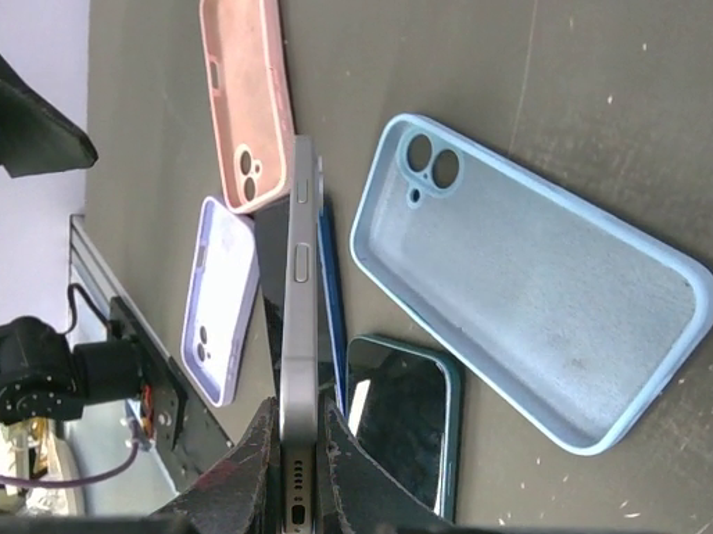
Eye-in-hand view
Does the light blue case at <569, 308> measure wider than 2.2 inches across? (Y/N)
Y
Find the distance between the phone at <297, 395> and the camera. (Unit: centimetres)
Roughly 11.0 centimetres from the viewpoint.
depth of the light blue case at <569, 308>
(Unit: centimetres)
19.4 centimetres, roughly.
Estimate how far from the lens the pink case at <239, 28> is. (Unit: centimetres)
About 34.6 centimetres.
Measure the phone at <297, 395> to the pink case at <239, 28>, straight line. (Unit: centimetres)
My estimate is 31.9 centimetres.
